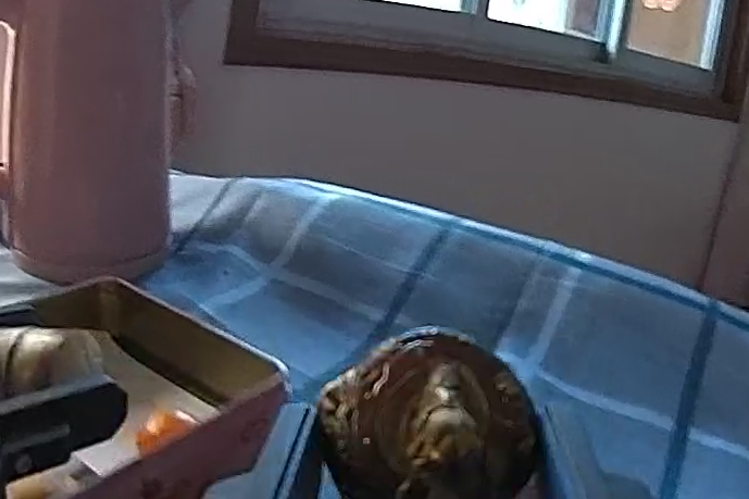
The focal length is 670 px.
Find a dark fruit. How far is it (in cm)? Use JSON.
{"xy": [432, 451], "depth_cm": 10.4}
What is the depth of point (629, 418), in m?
0.380
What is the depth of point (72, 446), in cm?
14.3
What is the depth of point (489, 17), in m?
1.571
